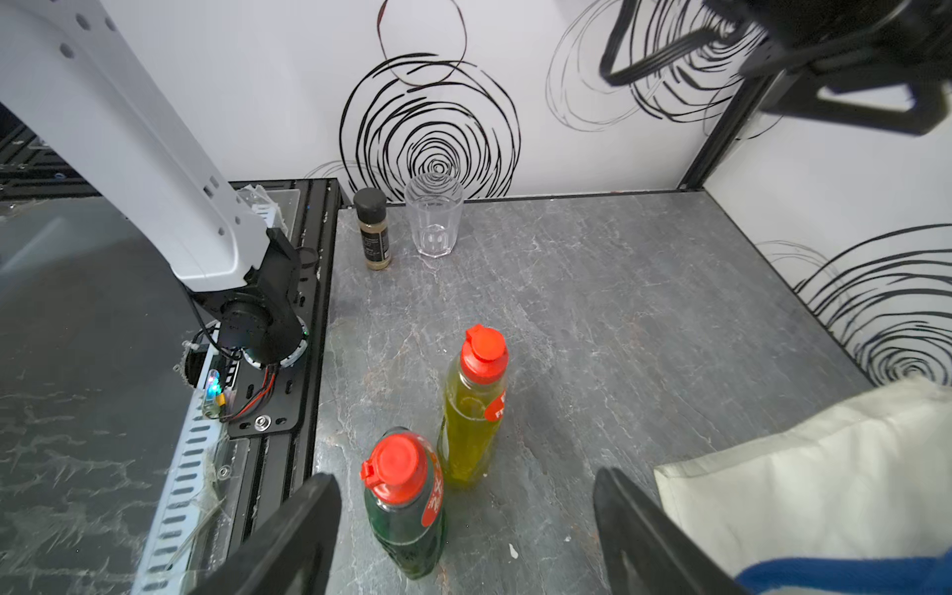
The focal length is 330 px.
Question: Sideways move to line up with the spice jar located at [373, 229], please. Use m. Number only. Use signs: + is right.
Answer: -0.125

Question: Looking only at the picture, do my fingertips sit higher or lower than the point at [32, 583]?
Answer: higher

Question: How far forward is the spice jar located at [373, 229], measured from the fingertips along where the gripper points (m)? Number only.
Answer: 0.361

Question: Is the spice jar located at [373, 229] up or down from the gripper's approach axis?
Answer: down

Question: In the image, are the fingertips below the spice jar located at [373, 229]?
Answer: yes

